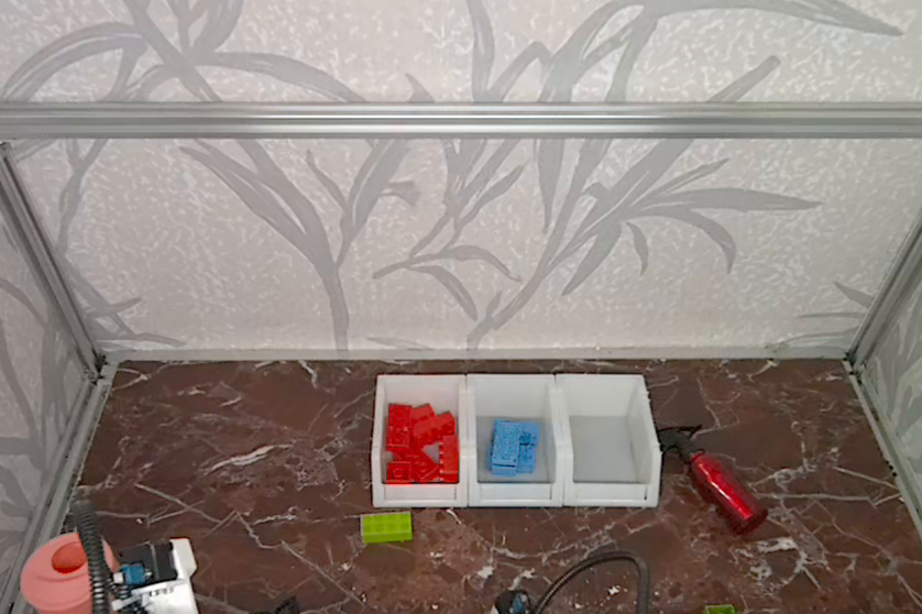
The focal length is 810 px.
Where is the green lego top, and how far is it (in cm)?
(375, 529), 101.8 cm
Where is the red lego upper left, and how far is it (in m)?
(426, 452), 1.093 m
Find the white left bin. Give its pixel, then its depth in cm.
(437, 391), 110.6 cm
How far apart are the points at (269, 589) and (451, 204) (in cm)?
55.1
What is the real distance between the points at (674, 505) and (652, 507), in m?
0.040
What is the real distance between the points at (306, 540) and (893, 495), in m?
0.780
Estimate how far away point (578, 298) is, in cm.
120.3
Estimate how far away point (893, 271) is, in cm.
114.5
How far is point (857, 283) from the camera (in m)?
1.185
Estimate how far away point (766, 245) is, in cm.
113.5
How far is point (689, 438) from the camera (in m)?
1.109
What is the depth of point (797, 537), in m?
1.028
